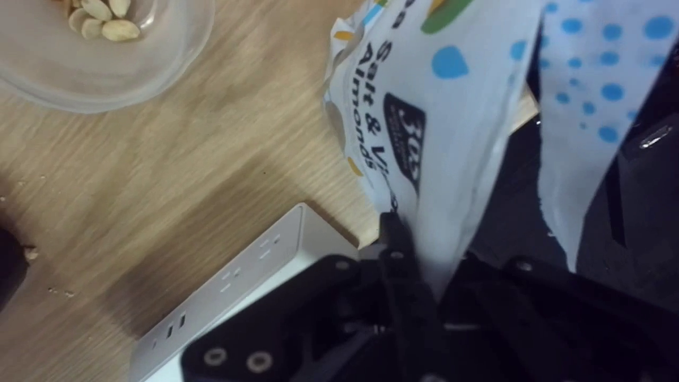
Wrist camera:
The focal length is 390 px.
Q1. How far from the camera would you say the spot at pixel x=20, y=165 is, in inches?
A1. 9.1in

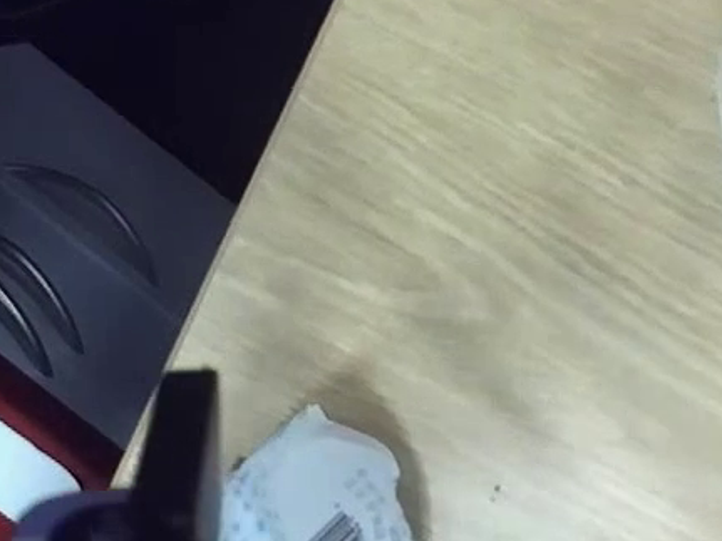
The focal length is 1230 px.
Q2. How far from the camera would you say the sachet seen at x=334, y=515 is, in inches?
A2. 15.3in

